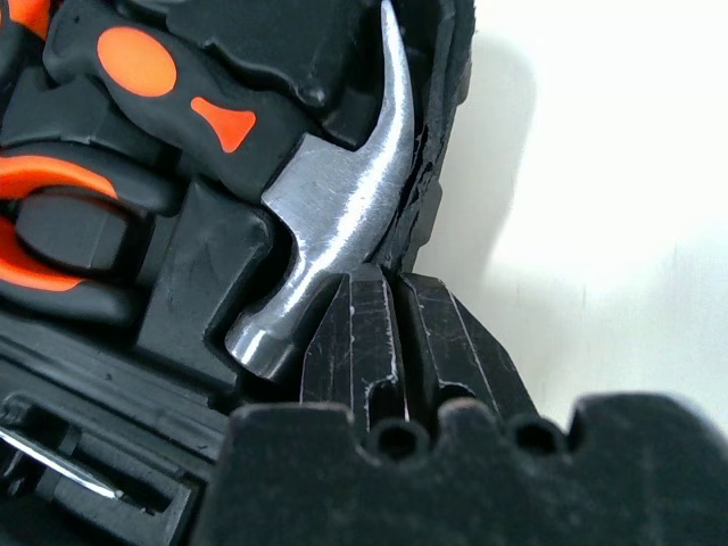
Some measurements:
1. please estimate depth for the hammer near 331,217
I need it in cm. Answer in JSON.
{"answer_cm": 11.6}
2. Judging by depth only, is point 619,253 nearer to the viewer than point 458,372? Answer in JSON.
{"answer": false}
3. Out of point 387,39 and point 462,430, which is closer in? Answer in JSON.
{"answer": "point 462,430"}
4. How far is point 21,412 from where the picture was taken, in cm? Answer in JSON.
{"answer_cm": 12.5}
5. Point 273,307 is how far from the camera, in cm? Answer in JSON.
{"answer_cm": 11.5}
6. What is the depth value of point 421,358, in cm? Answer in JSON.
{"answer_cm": 7.1}
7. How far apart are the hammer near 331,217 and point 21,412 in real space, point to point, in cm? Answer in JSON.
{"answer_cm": 10.4}
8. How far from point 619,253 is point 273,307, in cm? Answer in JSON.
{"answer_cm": 9.8}
